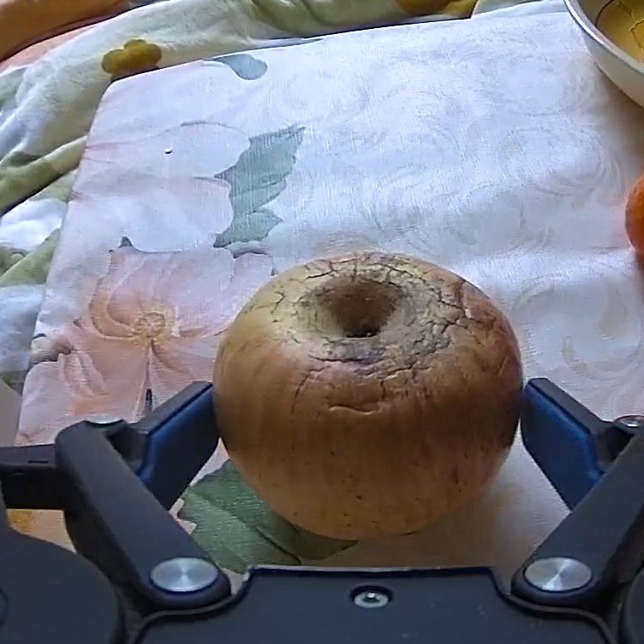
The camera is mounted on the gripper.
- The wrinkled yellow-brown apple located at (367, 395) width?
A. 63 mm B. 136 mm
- A.
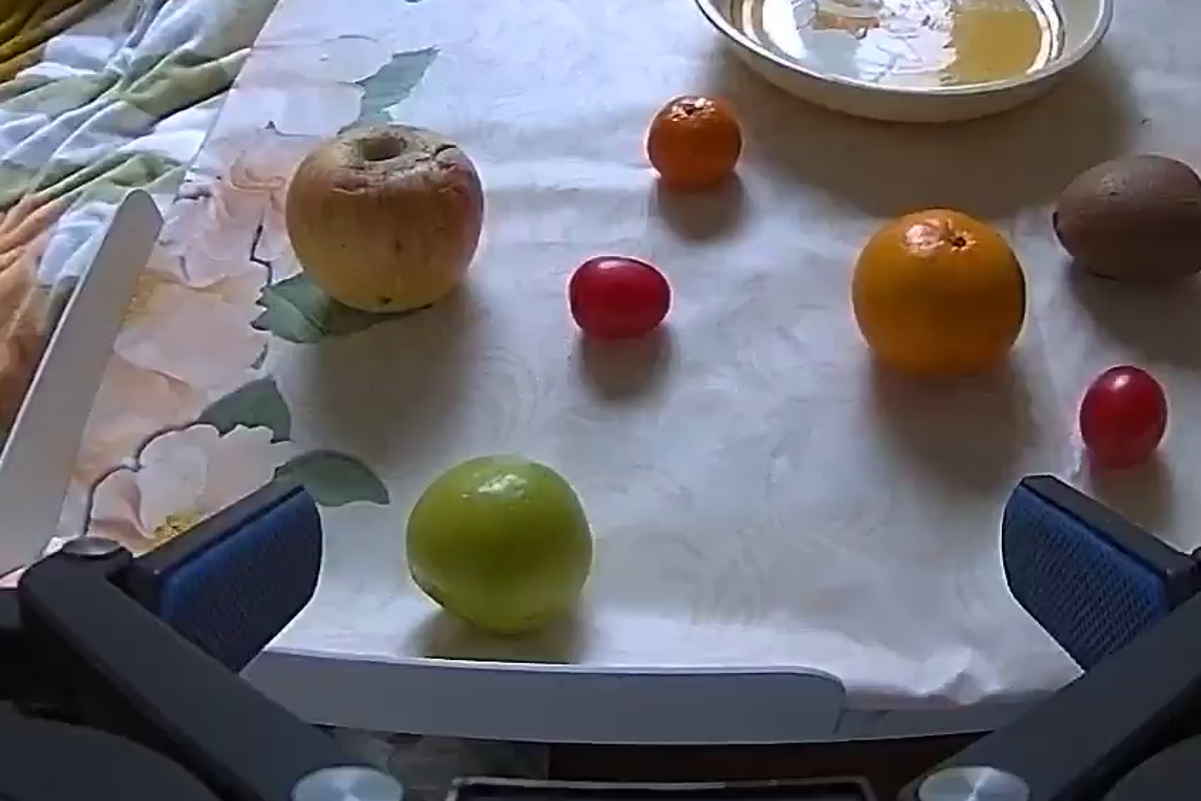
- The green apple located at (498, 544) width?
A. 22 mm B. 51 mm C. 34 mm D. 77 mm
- B.
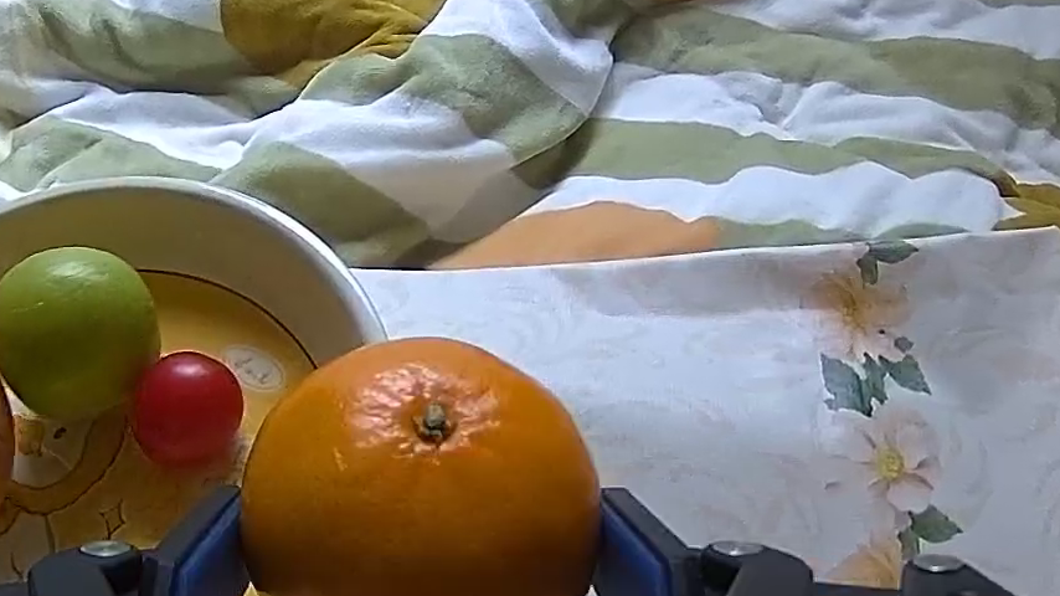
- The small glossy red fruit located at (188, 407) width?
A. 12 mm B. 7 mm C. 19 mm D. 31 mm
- D.
